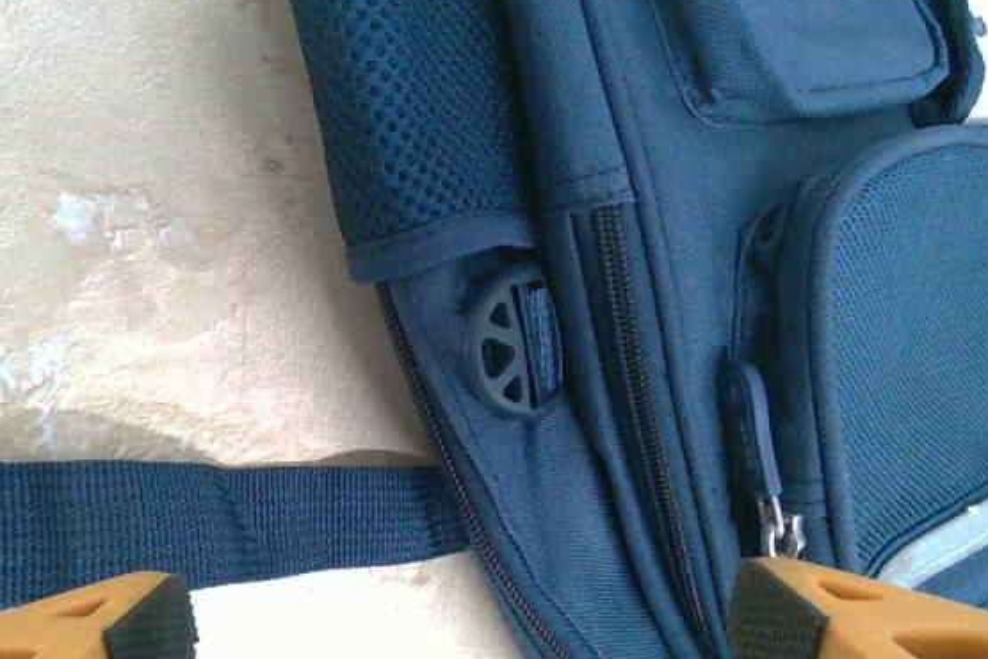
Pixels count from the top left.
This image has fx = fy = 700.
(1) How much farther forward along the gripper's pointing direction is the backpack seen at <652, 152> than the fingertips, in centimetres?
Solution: About 8.1 cm along the axis.
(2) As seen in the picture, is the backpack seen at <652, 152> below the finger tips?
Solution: No.
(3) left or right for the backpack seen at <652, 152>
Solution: Should be right.
